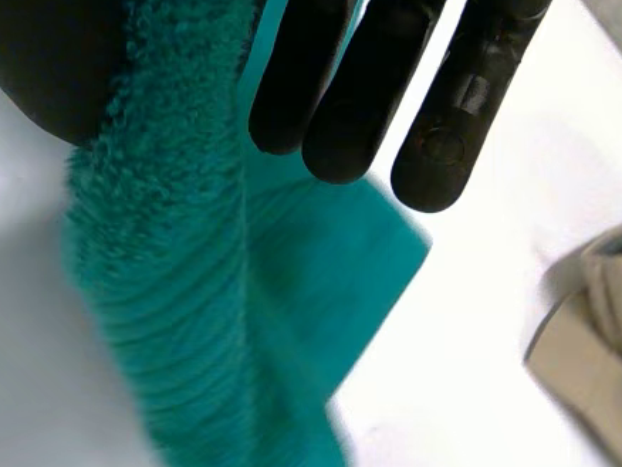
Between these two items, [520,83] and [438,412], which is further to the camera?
[520,83]

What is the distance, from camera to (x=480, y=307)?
1.032 feet

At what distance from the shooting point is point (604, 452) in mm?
324

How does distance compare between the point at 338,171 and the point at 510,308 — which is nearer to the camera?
the point at 338,171

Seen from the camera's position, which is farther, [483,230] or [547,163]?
[547,163]

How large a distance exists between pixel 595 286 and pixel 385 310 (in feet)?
0.417

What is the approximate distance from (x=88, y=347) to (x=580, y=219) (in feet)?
1.168

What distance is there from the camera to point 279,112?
0.133 metres

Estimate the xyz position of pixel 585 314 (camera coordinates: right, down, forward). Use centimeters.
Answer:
(15.4, 4.5, 33.4)

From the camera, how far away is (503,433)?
28.7 cm

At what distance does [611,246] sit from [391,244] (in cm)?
18.4

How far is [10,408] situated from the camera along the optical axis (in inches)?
6.50

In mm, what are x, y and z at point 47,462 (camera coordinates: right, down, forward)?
(-80, 69, 166)

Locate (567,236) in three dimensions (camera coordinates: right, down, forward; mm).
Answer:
(173, 1, 397)

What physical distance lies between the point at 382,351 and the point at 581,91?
1.244 ft

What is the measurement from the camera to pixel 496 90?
4.62 inches

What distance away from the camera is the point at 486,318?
31.3 cm

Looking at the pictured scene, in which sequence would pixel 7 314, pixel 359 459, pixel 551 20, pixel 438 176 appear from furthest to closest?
pixel 551 20, pixel 359 459, pixel 7 314, pixel 438 176

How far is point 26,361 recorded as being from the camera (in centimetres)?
17.2

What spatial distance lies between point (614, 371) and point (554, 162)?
0.580 feet

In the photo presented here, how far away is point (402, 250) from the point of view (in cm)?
27.8

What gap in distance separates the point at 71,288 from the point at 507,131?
0.325 metres

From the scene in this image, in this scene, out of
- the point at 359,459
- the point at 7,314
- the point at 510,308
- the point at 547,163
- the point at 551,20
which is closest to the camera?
the point at 7,314
